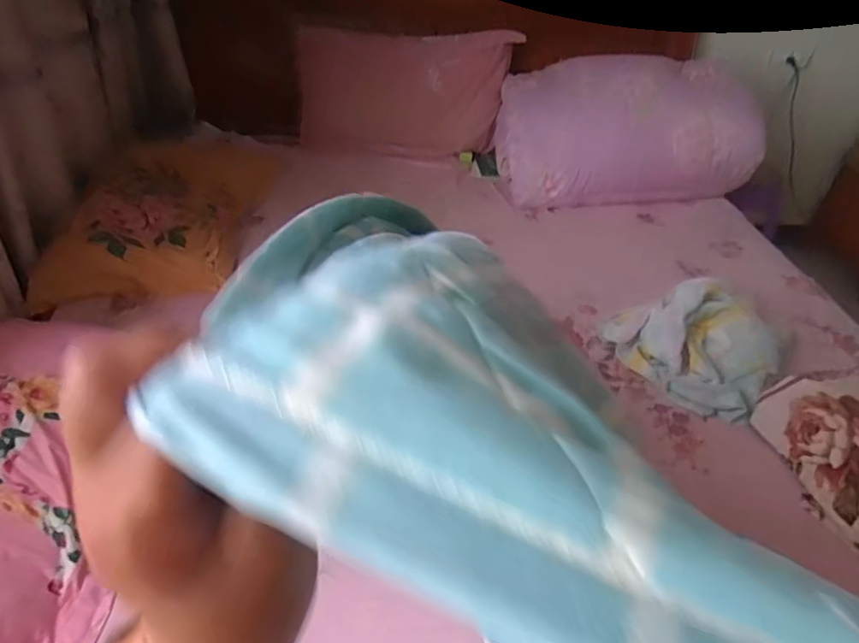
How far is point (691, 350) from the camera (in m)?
1.04
